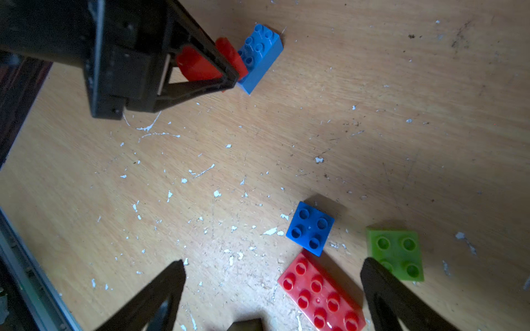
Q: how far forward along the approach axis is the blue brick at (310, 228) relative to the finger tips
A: 5.4 centimeters
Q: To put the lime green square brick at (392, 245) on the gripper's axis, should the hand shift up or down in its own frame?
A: down
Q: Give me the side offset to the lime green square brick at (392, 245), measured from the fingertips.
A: right: 9.1 centimeters
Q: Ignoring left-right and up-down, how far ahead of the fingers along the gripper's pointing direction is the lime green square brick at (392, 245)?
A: 3.5 centimeters
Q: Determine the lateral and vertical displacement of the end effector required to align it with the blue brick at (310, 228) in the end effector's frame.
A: right: 3.5 centimeters / down: 2.6 centimeters
